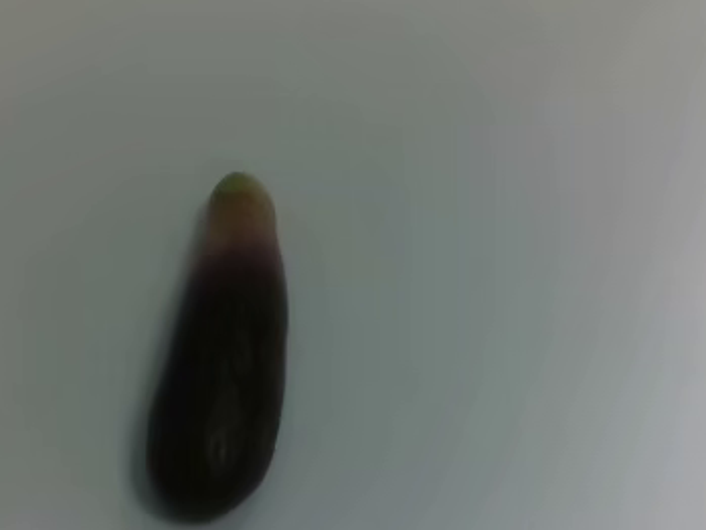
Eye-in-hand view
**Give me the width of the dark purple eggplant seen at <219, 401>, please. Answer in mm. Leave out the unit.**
39

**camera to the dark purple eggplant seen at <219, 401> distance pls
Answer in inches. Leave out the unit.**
15.9

